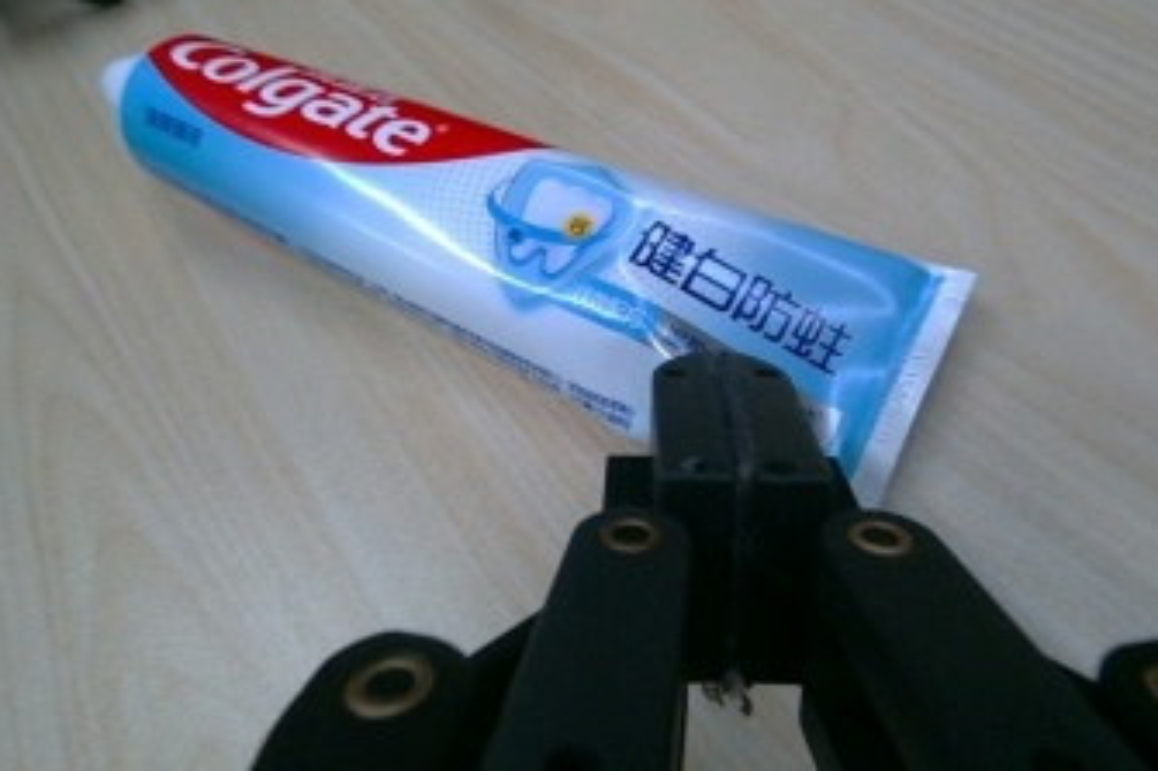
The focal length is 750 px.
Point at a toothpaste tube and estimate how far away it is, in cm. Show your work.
Position in the image: (596, 274)
Opposite edges: (485, 349), (548, 145)
Size in pixels = √((548 − 485)² + (349 − 145)²) = 214 px
Actual size ≈ 4.2 cm
Depth = focal length × actual size ÷ size in pixels = 750 × 4.2 ÷ 214 = 14.7 cm
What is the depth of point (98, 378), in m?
0.17
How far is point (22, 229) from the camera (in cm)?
20.5
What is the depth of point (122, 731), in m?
0.13
